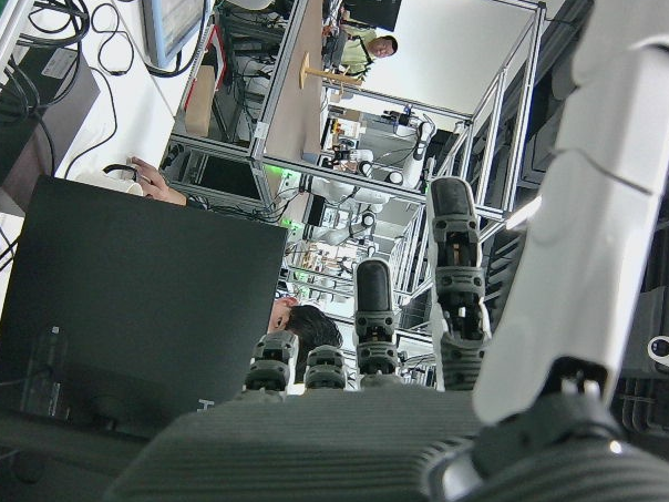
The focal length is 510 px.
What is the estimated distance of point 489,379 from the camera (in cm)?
8.2

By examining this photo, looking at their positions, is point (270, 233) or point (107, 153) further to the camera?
point (107, 153)

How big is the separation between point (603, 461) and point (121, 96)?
3.463 ft

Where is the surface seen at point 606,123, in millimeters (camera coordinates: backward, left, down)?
(-76, -40, -19)

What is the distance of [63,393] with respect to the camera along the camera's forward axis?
2.016ft

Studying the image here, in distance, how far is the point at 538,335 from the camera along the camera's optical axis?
75mm

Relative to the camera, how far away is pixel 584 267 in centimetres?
7.3

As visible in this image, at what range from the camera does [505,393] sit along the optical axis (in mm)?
78

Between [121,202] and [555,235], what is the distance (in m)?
0.617

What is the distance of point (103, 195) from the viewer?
0.622 metres

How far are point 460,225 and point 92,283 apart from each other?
54.6cm

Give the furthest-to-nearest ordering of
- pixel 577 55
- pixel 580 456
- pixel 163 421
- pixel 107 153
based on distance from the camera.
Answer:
1. pixel 107 153
2. pixel 163 421
3. pixel 577 55
4. pixel 580 456

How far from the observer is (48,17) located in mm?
684

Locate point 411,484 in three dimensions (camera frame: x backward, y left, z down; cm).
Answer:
(-7.0, -1.1, 3.2)

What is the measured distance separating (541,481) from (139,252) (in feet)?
2.000

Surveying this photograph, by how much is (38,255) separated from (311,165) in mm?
1767

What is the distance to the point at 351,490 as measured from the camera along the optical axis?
70 millimetres

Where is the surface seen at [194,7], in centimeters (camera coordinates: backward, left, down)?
(-114.4, 30.9, -53.8)

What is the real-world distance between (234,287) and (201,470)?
0.545 metres

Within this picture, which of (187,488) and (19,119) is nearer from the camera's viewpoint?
(187,488)

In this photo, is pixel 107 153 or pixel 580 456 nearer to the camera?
pixel 580 456

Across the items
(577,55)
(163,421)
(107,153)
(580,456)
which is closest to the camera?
(580,456)

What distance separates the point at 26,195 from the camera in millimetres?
664
